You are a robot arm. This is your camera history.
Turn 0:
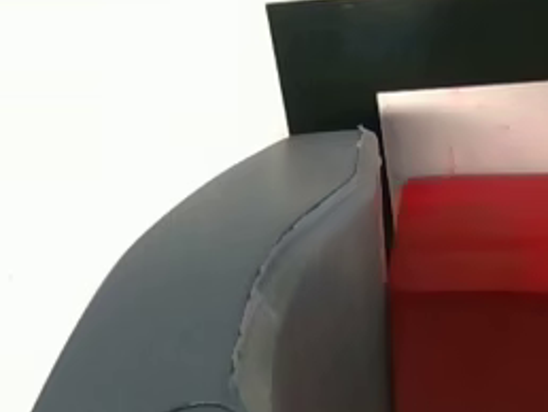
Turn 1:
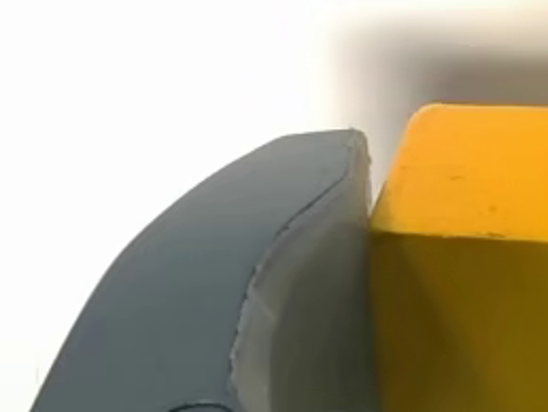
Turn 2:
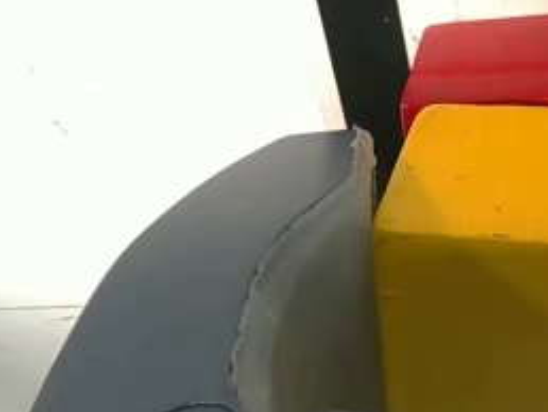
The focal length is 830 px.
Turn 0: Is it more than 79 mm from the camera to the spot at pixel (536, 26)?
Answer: Yes
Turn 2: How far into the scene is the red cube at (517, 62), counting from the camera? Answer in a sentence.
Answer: The camera is 153 mm from the red cube at (517, 62).
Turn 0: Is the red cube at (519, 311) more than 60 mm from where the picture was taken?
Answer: Yes
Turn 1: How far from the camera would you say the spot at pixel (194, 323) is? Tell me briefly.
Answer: 85 mm from the camera.
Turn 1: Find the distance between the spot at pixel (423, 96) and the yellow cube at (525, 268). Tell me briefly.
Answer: Best guess: 90 mm.
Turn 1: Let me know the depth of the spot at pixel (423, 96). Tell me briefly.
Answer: Close to 188 mm.
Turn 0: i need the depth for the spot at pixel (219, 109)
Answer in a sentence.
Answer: It's 163 mm away.
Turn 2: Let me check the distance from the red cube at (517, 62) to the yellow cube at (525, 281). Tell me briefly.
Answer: About 63 mm.
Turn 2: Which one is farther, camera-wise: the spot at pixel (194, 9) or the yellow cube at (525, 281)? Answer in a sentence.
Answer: The spot at pixel (194, 9) lies farther out.
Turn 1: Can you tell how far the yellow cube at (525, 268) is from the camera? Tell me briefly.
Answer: Around 104 mm.
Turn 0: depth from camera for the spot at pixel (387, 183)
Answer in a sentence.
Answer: I'd estimate 161 mm.
